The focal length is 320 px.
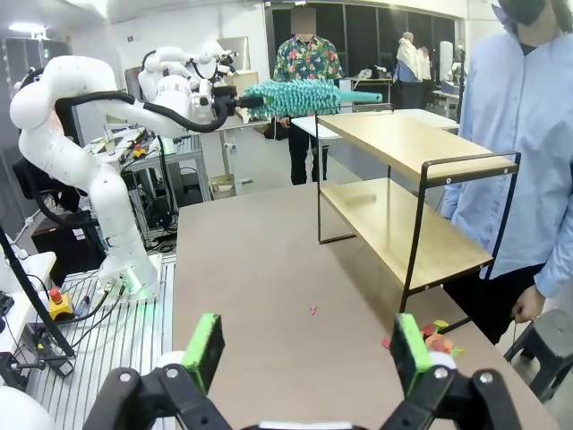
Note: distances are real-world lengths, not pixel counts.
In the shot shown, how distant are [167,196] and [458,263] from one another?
223.0cm

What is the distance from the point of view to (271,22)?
5.70 metres

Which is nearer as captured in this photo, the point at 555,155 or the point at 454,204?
the point at 555,155

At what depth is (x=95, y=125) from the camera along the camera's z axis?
216.82 inches

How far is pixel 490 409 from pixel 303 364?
0.52 metres

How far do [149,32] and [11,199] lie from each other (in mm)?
4033

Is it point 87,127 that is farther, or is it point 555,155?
point 87,127

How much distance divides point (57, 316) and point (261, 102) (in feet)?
2.97

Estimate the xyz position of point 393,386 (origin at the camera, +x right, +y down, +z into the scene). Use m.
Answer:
(0.185, 0.278, 0.481)

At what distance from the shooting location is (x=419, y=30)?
5788 mm

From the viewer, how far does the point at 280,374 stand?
0.53 metres

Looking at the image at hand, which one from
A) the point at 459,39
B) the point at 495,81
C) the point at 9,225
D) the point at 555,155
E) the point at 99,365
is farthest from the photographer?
the point at 459,39

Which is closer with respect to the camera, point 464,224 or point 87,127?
point 464,224

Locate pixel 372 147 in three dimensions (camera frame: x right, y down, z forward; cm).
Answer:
(13.9, -11.9, 48.8)

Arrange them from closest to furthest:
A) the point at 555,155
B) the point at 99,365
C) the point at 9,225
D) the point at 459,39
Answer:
the point at 555,155, the point at 99,365, the point at 9,225, the point at 459,39

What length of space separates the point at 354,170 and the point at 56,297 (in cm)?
318.3

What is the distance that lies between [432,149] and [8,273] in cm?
121.3

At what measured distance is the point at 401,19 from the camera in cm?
580.4

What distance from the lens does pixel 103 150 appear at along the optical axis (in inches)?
92.34

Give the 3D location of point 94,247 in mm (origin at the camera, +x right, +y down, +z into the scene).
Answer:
(-1373, 180, 2056)

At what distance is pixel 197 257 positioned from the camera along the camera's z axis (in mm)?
862

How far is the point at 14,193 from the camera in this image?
3.05 meters

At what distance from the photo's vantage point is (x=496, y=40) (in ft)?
1.84
